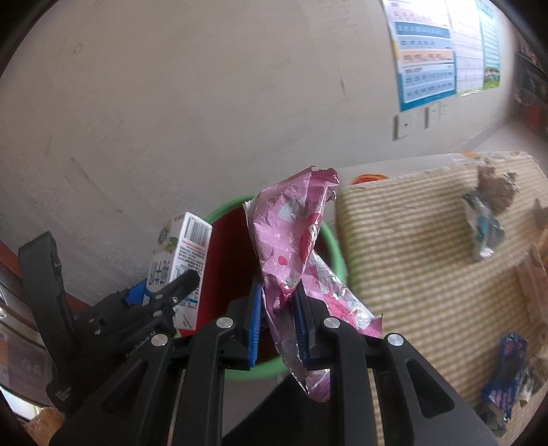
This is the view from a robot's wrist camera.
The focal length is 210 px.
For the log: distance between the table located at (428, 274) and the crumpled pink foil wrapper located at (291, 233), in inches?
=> About 7.3 in.
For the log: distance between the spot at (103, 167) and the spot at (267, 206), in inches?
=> About 16.6 in.
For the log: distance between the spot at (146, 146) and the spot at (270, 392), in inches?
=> About 18.0 in.
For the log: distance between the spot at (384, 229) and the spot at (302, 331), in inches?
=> About 8.4 in.
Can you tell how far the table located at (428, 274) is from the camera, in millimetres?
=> Depth: 188 mm.
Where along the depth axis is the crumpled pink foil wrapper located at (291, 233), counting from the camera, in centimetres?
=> Around 11.8 cm.
